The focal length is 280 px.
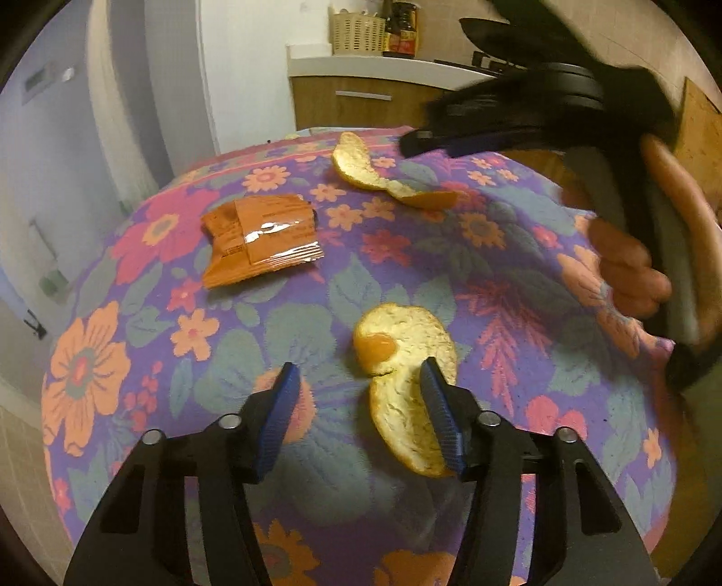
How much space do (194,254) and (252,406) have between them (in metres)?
0.151

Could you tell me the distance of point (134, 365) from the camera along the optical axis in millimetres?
125

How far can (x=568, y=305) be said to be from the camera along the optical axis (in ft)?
0.502

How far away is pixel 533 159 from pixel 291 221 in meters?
0.494

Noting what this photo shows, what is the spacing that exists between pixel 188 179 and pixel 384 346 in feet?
1.028

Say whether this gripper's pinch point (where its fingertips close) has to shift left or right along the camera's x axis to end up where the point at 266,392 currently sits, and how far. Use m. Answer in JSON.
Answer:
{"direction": "left", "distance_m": 0.034}

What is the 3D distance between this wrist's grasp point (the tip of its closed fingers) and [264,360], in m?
0.049

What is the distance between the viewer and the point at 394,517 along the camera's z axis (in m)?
0.088

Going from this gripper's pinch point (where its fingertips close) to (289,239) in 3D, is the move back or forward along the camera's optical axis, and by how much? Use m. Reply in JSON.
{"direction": "forward", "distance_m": 0.024}

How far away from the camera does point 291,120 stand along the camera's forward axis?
2.039 feet

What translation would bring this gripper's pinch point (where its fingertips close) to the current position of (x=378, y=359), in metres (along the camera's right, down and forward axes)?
(0.007, -0.010, -0.019)

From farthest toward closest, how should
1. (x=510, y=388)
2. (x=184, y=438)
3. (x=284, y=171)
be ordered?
(x=284, y=171)
(x=510, y=388)
(x=184, y=438)

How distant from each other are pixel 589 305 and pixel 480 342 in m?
0.106

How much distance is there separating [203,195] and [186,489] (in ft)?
0.847

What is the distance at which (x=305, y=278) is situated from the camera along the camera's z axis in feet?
0.543

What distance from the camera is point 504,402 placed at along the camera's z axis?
11.7 centimetres

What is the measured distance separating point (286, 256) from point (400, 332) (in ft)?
0.260

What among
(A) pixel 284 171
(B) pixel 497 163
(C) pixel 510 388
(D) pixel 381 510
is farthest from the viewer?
(B) pixel 497 163

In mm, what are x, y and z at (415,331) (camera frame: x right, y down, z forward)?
(24, 14, 119)

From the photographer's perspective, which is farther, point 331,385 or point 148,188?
point 148,188

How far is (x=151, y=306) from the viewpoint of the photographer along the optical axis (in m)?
0.153

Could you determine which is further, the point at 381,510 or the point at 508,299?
the point at 508,299

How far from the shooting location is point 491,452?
0.198ft

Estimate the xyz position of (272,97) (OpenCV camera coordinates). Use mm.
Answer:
(-217, -492, 523)

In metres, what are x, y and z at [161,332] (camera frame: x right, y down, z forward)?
(-0.125, 0.022, 0.140)

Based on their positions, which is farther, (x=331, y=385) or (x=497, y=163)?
(x=497, y=163)

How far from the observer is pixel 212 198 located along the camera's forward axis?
232 millimetres
